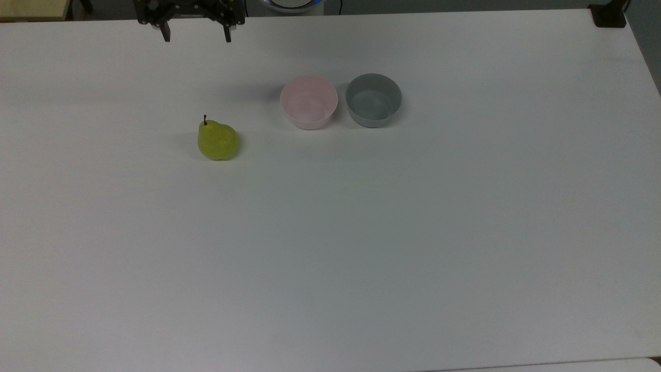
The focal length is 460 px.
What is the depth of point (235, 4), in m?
0.645
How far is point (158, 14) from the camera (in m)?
0.660
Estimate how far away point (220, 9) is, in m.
0.669
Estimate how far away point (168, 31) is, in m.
0.706
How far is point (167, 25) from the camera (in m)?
0.702
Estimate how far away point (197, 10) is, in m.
0.641
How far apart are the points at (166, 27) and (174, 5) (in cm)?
7.2
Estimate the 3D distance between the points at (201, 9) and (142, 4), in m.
0.080
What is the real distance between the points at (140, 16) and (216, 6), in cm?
10.8
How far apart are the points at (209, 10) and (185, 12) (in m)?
0.038
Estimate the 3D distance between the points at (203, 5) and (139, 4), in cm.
8.7
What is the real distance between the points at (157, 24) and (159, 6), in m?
0.025
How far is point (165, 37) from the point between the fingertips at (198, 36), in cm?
4.9
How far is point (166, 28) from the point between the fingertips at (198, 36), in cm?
5.0
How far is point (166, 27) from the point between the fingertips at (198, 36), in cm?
5.0
